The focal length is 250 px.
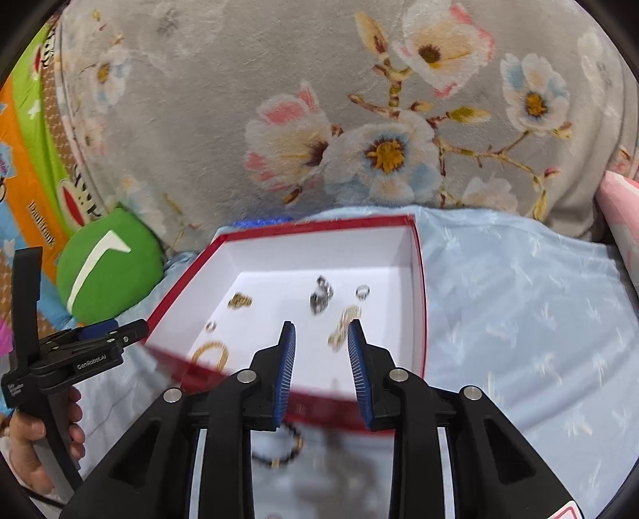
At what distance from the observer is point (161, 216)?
521 millimetres

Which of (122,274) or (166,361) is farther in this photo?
(122,274)

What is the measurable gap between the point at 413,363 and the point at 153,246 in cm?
64.9

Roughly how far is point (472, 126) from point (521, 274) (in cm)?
25.1

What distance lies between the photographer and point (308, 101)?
32.8 centimetres

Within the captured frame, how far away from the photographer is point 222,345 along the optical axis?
0.325 meters

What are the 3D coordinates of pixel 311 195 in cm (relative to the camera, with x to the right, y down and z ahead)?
(-1.9, -14.0, 46.6)

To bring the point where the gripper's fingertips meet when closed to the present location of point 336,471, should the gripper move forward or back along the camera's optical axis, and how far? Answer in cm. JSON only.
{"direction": "forward", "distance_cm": 3.5}

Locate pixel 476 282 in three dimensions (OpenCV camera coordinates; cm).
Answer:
(22.0, 2.1, 30.1)

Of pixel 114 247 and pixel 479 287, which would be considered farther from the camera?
pixel 114 247

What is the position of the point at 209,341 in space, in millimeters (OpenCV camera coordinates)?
(-169, 111, 336)

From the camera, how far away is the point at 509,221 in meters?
0.357

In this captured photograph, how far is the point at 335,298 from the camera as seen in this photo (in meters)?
0.352

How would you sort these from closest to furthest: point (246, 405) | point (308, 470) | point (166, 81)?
point (246, 405), point (308, 470), point (166, 81)

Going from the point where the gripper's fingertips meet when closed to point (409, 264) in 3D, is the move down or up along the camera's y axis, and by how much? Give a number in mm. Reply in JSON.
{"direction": "up", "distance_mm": 42}

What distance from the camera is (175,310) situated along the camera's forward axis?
0.312 metres

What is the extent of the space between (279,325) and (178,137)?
409 millimetres

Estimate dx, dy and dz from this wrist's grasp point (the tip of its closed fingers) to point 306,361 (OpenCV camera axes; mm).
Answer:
(-18, 74, 150)

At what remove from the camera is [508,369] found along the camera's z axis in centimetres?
20.0

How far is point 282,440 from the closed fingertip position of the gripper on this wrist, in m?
0.153

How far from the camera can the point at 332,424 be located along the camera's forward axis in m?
0.200

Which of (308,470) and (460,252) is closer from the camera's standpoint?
(308,470)

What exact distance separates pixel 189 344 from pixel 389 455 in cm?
31.3

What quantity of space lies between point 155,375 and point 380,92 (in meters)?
0.558

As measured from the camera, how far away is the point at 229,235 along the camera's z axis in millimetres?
411

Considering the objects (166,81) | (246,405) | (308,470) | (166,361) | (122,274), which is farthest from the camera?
(122,274)

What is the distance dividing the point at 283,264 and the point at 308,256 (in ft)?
0.168
